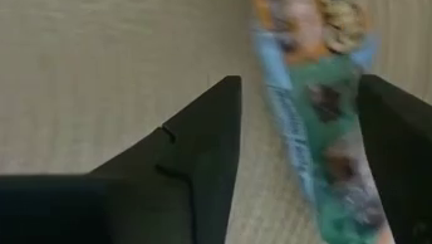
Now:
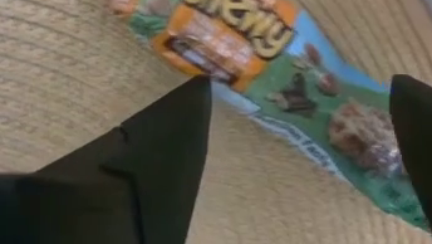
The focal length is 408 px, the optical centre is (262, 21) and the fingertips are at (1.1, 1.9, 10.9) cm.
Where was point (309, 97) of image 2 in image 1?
[340, 105]
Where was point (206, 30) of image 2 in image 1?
out of view
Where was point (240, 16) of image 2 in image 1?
out of view
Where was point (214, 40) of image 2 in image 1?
[300, 5]
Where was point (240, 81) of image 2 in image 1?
[296, 54]
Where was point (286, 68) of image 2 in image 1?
[342, 69]
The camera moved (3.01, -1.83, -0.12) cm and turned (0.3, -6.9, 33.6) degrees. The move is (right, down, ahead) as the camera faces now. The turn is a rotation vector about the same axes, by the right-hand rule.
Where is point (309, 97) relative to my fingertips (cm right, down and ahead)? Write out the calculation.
In image 1: (340, 105)
Lens distortion: small
Without the rotation = (340, 105) rotated by (-0.3, 6.9, -33.6) degrees = (426, 36)
Disparity in x = 426 - 309 = 117 px
Pixels from centre = 426 - 262 = 164 px
Depth = (focal length · move right - pixels from centre · move ahead) / disparity = (408 · 3.01 - 164 · (-0.12)) / 117 = (1228.08 - (-19.68)) / 117 = 1247.76 / 117 = 10.7 cm
Right of the camera = (x - centre x) · depth / focal length = (309 - 262) · 10.7 / 408 = 1.2 cm
Down from the camera = (y - centre y) · depth / focal length = (97 - 21) · 10.7 / 408 = 2.0 cm
From the fingertips = (right, down, depth) - fingertips = (1.2, 2.0, 10.7) - (1.1, 1.9, 10.9) = (0.1, 0.1, -0.2) cm
Would closing now pinch that exact spot? yes
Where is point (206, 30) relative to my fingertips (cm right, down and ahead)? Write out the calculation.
In image 1: out of view, so can't triangulate
Depth ≈ 9.9 cm
Right of the camera = (x - centre x) · depth / focal length = (206 - 262) · 9.9 / 408 = -1.4 cm
Down from the camera = (y - centre y) · depth / focal length = (30 - 21) · 9.9 / 408 = 0.2 cm
From the fingertips = (right, down, depth) - fingertips = (-1.4, 0.2, 9.9) - (1.1, 1.9, 10.9) = (-2.5, -1.7, -1.0) cm
Would closing now pinch that exact spot? no
